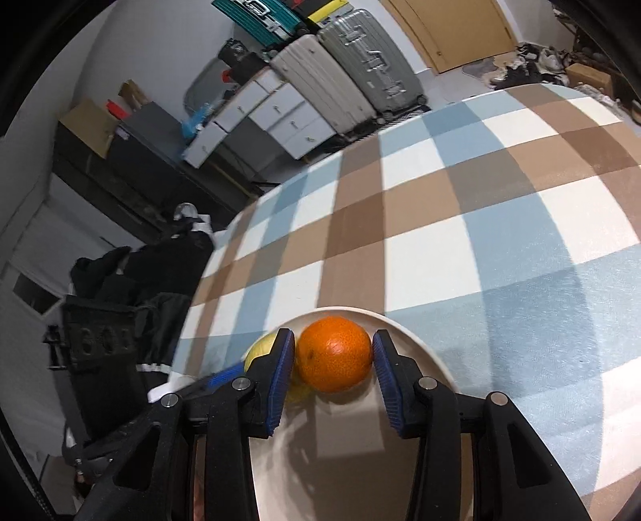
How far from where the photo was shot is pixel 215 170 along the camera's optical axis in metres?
1.845

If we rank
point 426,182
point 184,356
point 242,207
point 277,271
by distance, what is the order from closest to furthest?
point 426,182, point 277,271, point 184,356, point 242,207

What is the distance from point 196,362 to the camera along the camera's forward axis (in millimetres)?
310

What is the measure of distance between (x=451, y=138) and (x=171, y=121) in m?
2.445

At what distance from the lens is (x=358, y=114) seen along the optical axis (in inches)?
52.41

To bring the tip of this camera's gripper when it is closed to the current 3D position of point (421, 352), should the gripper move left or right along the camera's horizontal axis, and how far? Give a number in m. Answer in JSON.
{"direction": "right", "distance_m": 0.043}

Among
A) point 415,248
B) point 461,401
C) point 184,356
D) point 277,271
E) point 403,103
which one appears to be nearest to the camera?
point 461,401

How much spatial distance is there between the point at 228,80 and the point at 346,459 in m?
2.129

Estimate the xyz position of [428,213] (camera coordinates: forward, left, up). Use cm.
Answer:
(18.5, -7.9, 5.2)

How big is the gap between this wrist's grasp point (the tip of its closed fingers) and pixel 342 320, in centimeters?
1.4

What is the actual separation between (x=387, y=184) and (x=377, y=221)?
50 millimetres

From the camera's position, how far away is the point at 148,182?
1.618 metres

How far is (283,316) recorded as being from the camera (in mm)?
239

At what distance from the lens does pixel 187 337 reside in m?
0.375

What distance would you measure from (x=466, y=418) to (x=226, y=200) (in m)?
2.177

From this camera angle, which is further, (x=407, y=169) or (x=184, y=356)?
(x=184, y=356)

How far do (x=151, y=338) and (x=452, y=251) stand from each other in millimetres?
733

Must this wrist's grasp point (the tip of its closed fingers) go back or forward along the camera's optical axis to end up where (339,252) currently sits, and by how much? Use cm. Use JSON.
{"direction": "forward", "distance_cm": 10.2}

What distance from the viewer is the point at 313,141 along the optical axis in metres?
1.520

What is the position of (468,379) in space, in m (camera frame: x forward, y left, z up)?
(0.110, -0.074, -0.055)

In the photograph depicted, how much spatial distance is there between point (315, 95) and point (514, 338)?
163.4 cm

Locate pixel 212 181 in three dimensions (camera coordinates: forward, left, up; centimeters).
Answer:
(181.0, 102.0, 81.8)

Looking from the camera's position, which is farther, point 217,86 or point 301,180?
point 217,86

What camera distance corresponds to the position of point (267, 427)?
0.212 feet

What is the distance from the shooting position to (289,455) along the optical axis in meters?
0.147

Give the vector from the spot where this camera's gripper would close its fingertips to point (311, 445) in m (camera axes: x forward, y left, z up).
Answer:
(0.014, 0.015, -0.082)

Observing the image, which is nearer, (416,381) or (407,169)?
(416,381)
